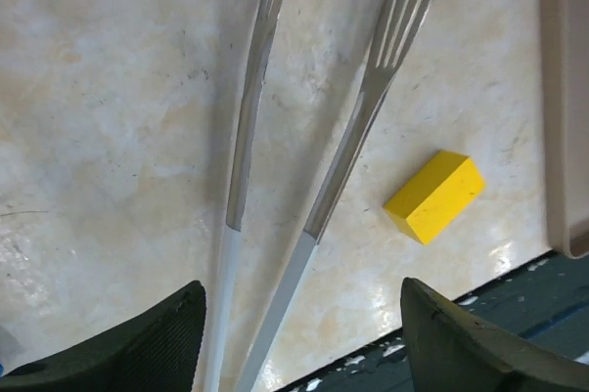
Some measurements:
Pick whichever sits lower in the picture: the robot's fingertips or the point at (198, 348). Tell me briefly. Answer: The point at (198, 348) is lower in the picture.
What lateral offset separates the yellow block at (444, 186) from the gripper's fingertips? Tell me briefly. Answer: Just about 7.8 centimetres right.
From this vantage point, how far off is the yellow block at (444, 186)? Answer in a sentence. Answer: It's 23.3 centimetres away.
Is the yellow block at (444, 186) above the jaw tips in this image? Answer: Yes.
